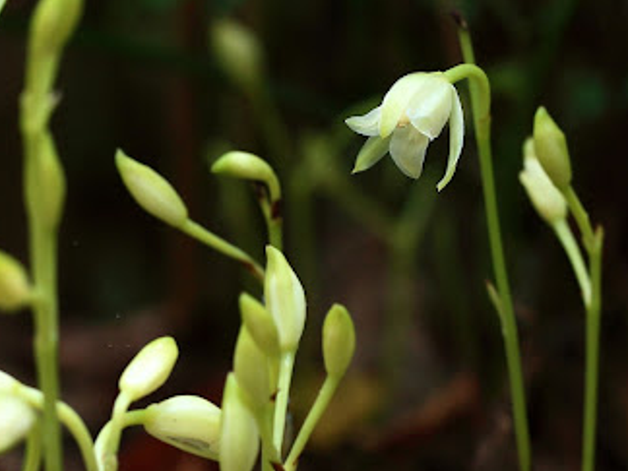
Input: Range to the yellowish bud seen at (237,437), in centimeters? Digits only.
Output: 25.5
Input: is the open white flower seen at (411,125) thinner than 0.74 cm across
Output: Nope.
